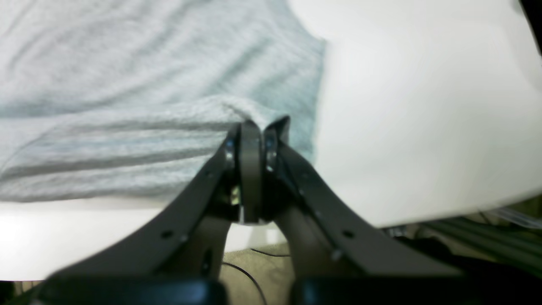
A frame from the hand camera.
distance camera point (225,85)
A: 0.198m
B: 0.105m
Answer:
A
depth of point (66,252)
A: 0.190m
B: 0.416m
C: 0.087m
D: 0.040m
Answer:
A
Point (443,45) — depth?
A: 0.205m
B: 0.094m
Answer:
A
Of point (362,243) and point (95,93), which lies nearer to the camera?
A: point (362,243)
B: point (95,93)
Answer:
A
